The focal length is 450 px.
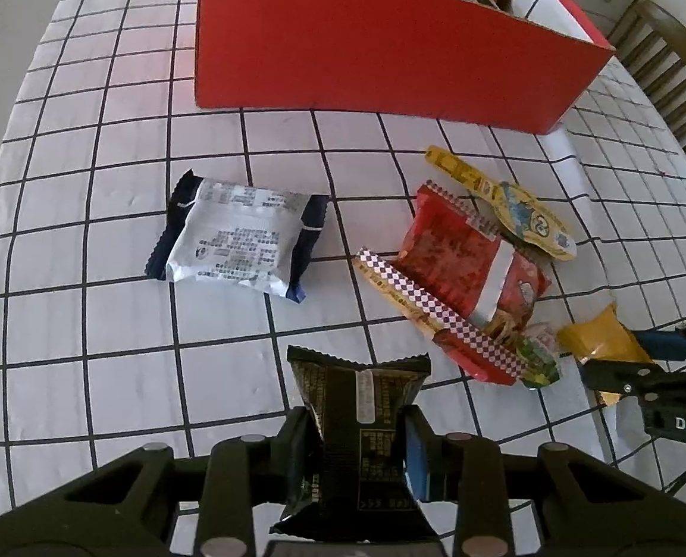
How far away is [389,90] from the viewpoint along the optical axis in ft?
0.906

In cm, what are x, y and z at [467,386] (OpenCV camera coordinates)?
(6.6, 5.7, 22.4)

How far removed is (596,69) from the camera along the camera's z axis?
262 millimetres

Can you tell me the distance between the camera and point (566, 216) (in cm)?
30.3

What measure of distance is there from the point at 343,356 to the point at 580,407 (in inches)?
5.91

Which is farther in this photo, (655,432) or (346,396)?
(655,432)

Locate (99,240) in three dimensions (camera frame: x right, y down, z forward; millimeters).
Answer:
(-130, -22, 211)

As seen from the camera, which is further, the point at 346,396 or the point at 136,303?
the point at 136,303

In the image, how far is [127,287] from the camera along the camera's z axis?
205mm

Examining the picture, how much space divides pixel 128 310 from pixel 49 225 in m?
0.074

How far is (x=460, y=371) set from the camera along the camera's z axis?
22.8 cm

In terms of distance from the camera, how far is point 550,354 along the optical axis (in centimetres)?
22.9

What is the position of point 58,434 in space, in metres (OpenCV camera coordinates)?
(-0.132, 0.069, 0.166)

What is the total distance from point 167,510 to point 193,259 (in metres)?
0.144

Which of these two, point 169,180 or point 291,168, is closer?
point 169,180

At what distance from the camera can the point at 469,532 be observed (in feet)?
0.194

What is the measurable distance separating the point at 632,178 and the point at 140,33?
17.93 inches

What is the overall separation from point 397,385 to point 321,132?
0.634 feet

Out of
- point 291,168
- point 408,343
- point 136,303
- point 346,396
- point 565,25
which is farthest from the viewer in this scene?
point 565,25

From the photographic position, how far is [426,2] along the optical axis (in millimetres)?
207

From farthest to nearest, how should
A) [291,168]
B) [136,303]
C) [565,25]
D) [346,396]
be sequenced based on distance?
[565,25] > [291,168] > [136,303] > [346,396]

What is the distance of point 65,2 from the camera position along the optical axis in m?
0.295

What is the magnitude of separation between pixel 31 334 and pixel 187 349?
84 mm
